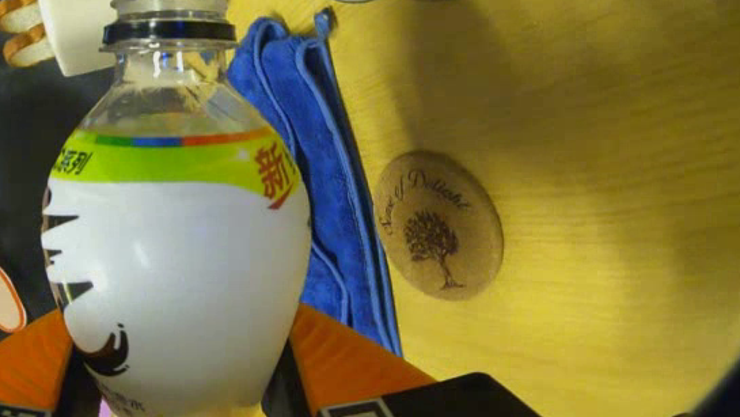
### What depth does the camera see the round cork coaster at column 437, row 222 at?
about 9.3 in

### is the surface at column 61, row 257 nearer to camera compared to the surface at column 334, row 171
yes

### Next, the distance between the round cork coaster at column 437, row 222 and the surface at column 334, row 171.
about 3.1 in

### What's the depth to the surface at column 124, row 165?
about 2.7 in

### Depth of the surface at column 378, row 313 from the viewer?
about 11.9 in

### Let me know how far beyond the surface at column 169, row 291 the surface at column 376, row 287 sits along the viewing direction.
about 8.8 in

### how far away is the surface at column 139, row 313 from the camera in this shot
about 2.8 in

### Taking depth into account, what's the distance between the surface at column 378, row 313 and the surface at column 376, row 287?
about 0.9 in

